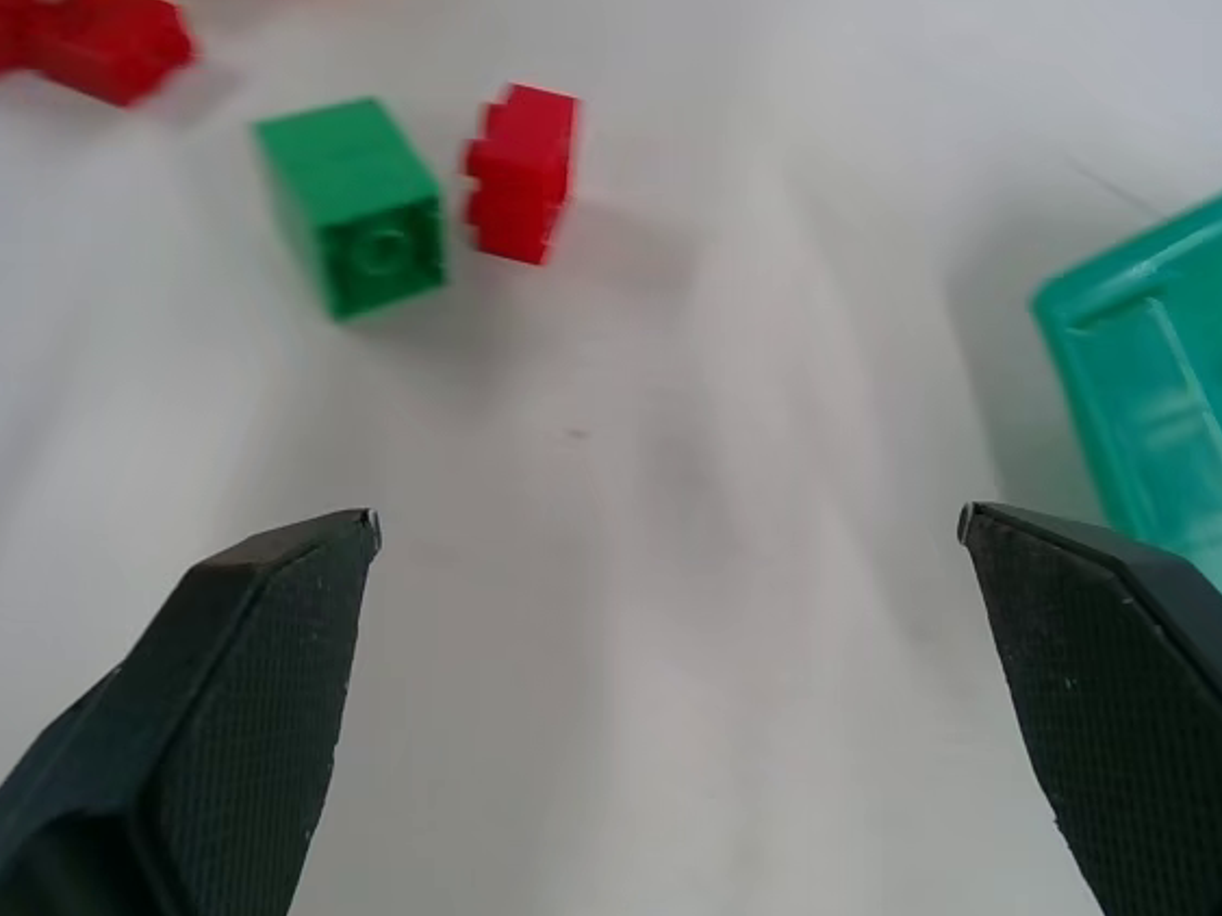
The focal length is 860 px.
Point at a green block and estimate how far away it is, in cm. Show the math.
Pixel: (354, 194)
Edges: (332, 107), (385, 302)
Apparent size = sqrt((385 - 332)^2 + (302 - 107)^2) = 202 px
True size: about 4.7 cm
Distance from the camera = focal length * true size / apparent size = 860 * 4.7 / 202 = 20.0 cm
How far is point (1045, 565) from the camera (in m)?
0.09
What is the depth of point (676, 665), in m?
0.18
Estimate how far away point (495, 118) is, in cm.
21.4
